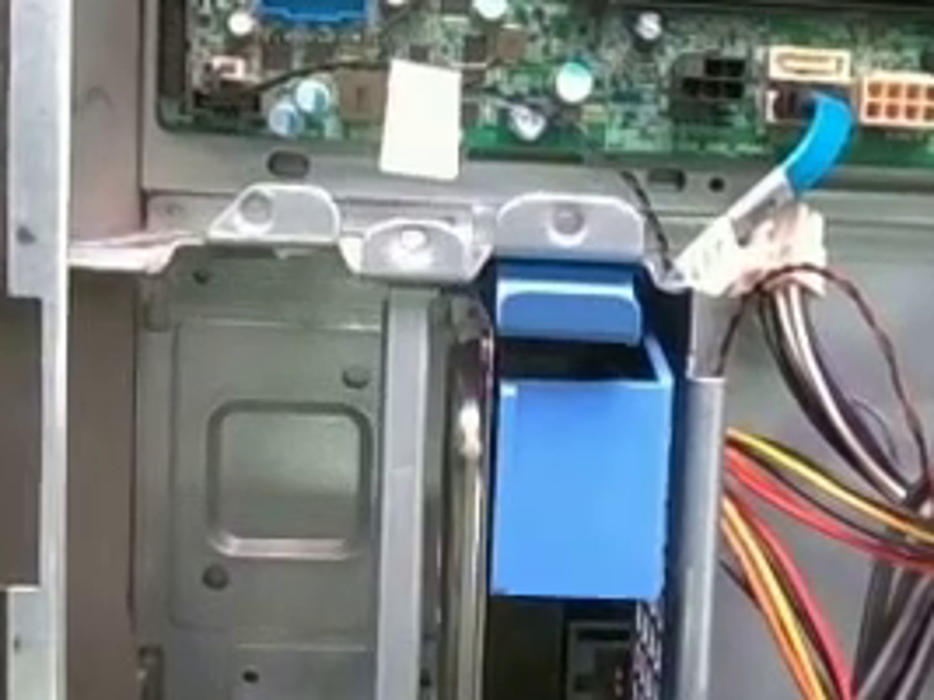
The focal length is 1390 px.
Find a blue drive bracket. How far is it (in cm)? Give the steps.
Location: (589, 386)
Endpoints: (580, 600), (585, 264)
Size in pixels = sqrt((585 - 580)^2 + (600 - 264)^2) = 336 px
Real size: about 4.1 cm
Distance = focal length * real size / size in pixels = 1390 * 4.1 / 336 = 17.0 cm
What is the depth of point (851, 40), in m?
0.302
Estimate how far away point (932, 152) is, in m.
0.309
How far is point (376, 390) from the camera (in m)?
0.320
